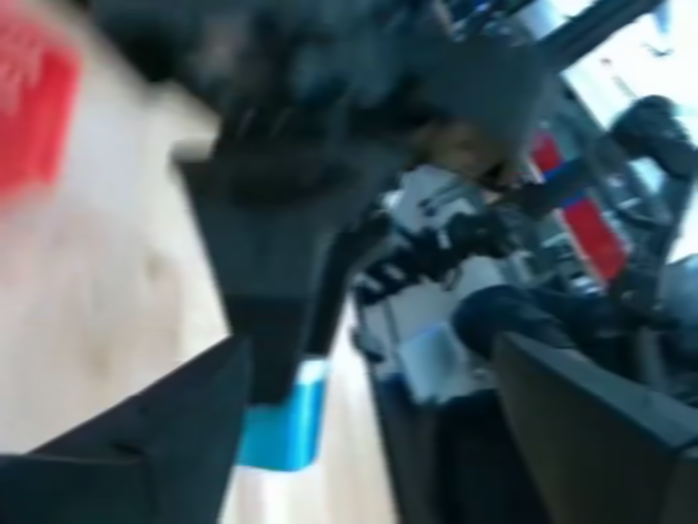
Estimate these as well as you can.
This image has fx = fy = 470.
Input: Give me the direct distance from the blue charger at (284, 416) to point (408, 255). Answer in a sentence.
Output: The blue charger at (284, 416) and point (408, 255) sit about 62.1 cm from each other.
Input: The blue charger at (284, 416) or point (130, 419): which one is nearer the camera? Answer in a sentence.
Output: Looking at the blue charger at (284, 416) and point (130, 419), what sits nearer the lens is point (130, 419).
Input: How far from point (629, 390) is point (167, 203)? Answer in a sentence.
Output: A string stretched from point (167, 203) to point (629, 390) would measure 35.2 cm.
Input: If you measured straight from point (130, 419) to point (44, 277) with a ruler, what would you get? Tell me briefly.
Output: The distance of point (130, 419) from point (44, 277) is about 23.4 cm.
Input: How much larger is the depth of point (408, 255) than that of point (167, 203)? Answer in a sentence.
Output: Relative to the camera, point (408, 255) is deeper than point (167, 203) by 38.5 cm.
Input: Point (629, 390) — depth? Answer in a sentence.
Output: From the viewpoint of this photo, point (629, 390) is 7.6 cm away.
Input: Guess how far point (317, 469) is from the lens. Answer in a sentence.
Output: In this image, the depth of point (317, 469) is roughly 36.1 cm.
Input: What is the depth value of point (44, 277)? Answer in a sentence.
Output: As far as I can tell, point (44, 277) is 25.3 cm from the camera.
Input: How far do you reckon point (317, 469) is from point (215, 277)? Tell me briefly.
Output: Going straight from point (317, 469) to point (215, 277) covers 27.1 cm.
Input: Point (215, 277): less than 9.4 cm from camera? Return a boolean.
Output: false
